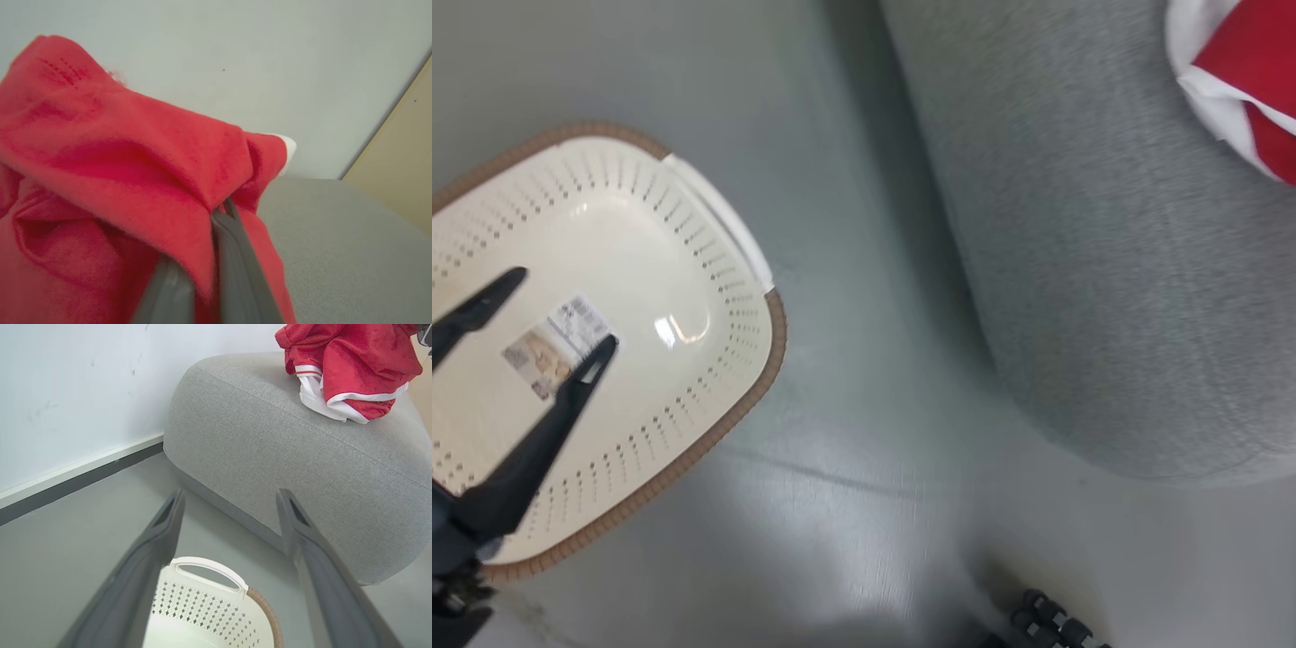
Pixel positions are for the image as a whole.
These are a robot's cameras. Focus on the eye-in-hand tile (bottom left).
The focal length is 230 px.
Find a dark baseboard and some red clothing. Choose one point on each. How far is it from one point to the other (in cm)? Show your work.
Dark baseboard: pixel (46, 495), depth ≈ 44.7 cm
Red clothing: pixel (351, 356), depth ≈ 37.1 cm
Offset in the image plane ≈ 61.3 cm
Depth offset = 44.7 - 37.1 = 7.6 cm
Total distance = √(offset in the image plane² + depth offset²) = √(61.3² + 7.6²) = 61.8 cm
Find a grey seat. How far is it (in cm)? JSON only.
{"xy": [304, 450], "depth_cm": 38.4}
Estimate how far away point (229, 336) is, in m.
0.68
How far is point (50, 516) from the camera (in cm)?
44.3
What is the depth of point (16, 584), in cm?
34.7
